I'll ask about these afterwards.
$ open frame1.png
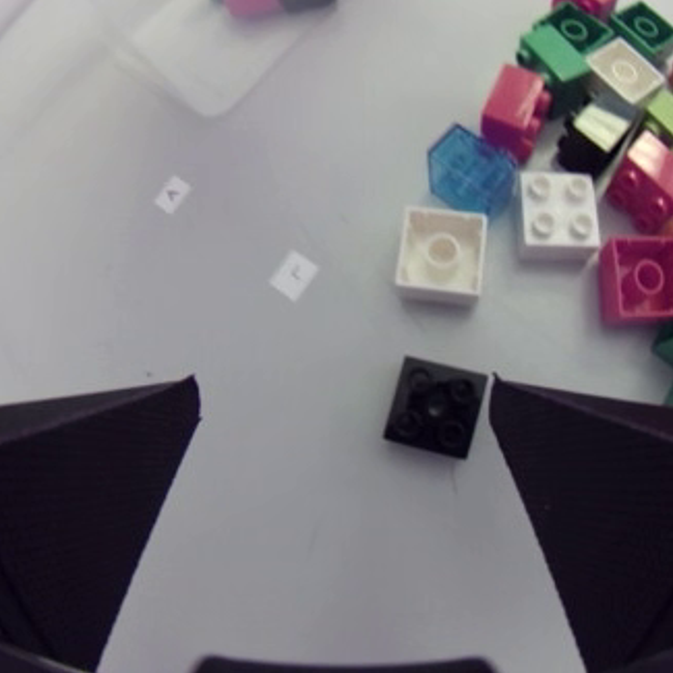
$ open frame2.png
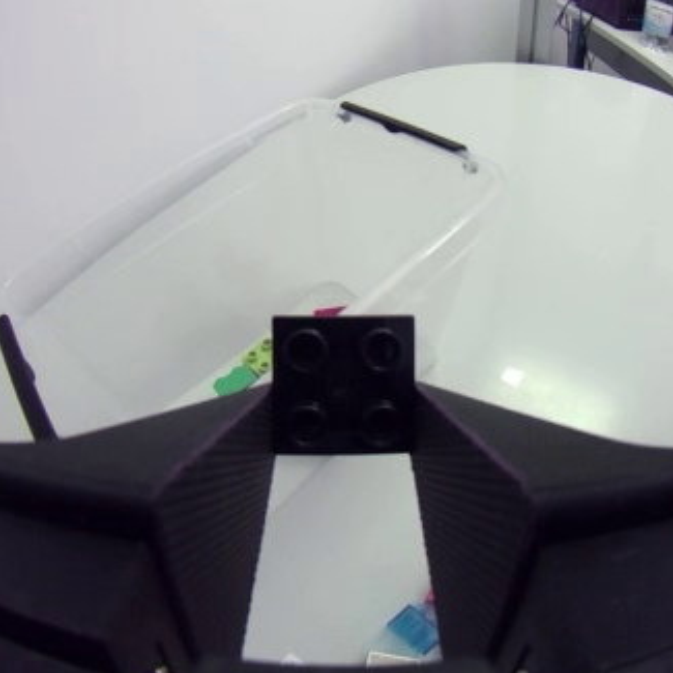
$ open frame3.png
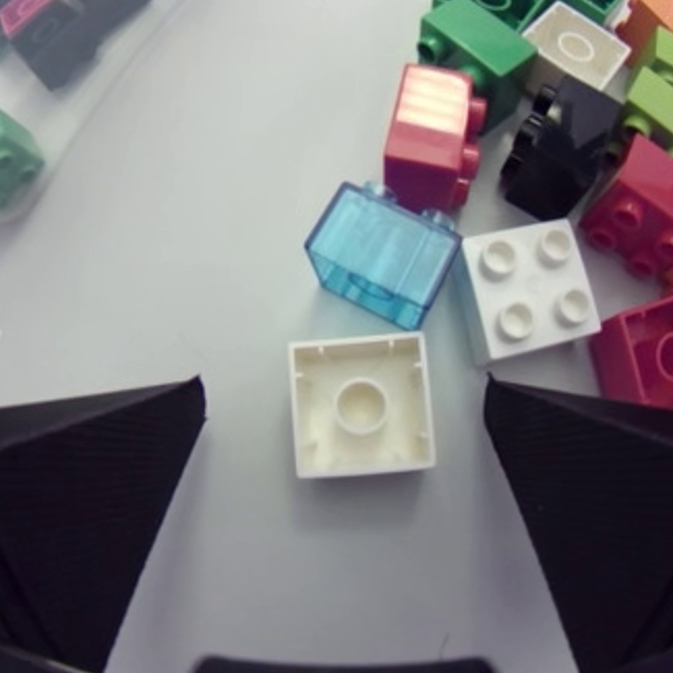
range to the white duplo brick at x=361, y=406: 10.5 cm
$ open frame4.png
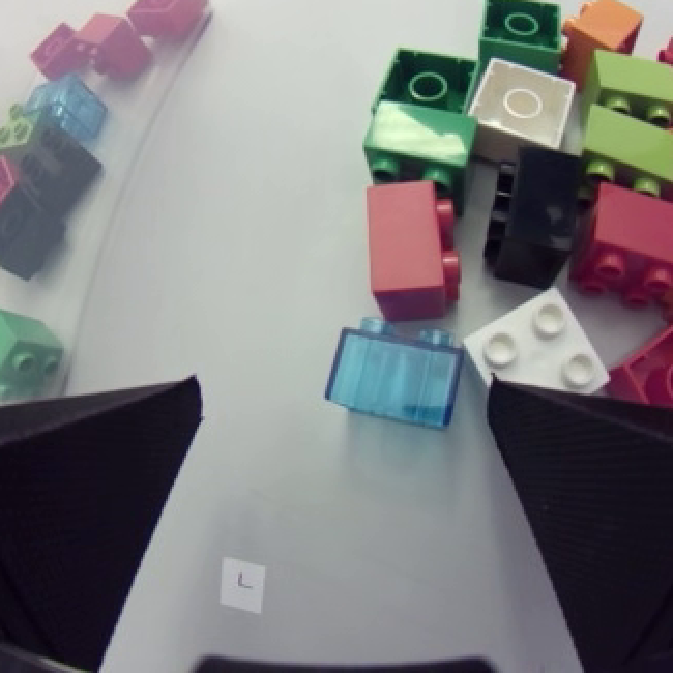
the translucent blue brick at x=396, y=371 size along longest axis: 3.1 cm
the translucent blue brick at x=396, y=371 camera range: 11.2 cm
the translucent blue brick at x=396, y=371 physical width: 2.1 cm
